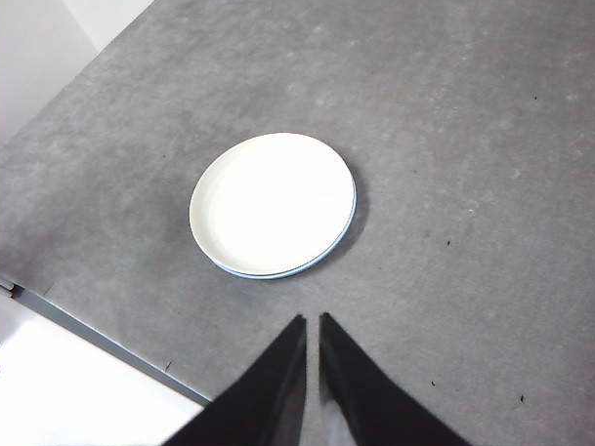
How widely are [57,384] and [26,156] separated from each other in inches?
16.81

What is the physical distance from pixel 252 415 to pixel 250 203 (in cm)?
49.5

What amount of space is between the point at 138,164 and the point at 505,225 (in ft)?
1.69

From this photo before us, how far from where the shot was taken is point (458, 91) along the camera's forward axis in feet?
1.93

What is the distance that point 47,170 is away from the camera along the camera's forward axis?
72.3 cm

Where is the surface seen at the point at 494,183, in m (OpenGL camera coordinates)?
(0.225, 0.045, -0.497)

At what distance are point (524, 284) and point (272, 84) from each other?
46.9 cm

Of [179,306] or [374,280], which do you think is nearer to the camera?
[374,280]

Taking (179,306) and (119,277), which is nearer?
(179,306)

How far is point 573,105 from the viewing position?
0.53 meters

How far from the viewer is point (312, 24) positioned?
756mm

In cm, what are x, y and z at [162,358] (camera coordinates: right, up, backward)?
(-14.8, -14.9, -49.0)

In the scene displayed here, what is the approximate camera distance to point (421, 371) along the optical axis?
0.41 metres

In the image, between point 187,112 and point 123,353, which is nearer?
point 123,353

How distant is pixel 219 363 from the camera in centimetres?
46.9

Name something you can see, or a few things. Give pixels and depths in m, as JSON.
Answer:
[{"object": "white plate", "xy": [271, 203], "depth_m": 0.554}]

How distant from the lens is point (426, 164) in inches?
21.12

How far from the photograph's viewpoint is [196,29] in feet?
2.76
